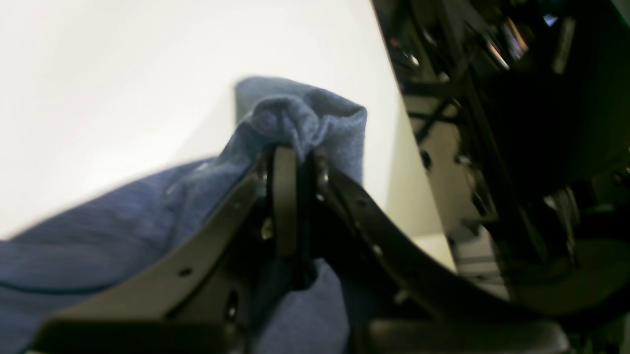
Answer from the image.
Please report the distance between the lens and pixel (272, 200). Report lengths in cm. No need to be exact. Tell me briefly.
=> In this image, the depth of pixel (272, 200) is roughly 9 cm.
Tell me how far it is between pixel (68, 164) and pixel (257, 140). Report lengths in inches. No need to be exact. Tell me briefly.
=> Pixel (68, 164) and pixel (257, 140) sit about 4 in from each other.
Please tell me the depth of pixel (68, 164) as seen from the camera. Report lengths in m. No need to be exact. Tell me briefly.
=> The camera is separated from pixel (68, 164) by 0.14 m.
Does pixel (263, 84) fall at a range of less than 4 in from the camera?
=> No
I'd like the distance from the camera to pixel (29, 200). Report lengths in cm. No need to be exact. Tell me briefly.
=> Seen from the camera, pixel (29, 200) lies at a depth of 13 cm.
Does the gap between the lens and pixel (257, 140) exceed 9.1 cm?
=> Yes
